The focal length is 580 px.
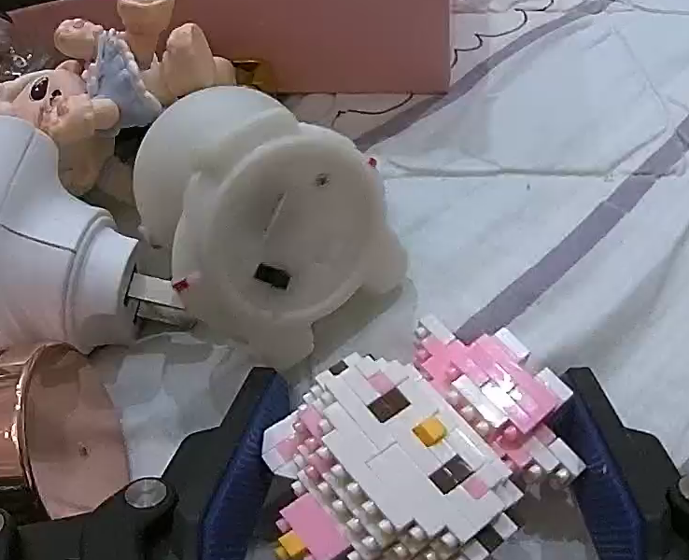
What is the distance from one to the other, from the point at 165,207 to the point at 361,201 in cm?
4.7

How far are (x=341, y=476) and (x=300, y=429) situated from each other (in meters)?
0.012

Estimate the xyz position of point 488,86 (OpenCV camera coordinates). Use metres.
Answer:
(0.046, -0.063, 0.177)

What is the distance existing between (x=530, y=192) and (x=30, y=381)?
0.128 m

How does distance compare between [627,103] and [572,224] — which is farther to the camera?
[627,103]

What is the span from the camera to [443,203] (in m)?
0.150

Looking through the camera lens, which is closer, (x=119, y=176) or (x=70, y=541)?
(x=70, y=541)

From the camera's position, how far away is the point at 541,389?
3.89 inches

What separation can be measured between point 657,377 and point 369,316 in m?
0.067

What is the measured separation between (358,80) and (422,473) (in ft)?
0.433

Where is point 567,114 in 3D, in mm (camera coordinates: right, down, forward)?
(68, -51, 164)

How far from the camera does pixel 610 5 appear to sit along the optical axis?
0.199 m

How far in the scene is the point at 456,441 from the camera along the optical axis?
92mm

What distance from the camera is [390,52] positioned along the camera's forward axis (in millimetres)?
169

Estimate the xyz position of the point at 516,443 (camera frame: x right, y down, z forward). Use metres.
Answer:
(0.030, 0.029, 0.095)

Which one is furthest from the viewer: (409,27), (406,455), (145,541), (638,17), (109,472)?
(638,17)

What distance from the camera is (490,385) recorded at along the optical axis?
0.101 metres

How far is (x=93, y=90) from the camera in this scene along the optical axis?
0.140 metres

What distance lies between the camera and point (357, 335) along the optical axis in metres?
0.131

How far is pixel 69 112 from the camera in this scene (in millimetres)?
128

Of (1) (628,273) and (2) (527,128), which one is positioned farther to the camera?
(2) (527,128)

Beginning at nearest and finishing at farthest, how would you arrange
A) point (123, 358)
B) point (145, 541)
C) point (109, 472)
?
1. point (145, 541)
2. point (109, 472)
3. point (123, 358)

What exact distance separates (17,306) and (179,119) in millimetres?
58
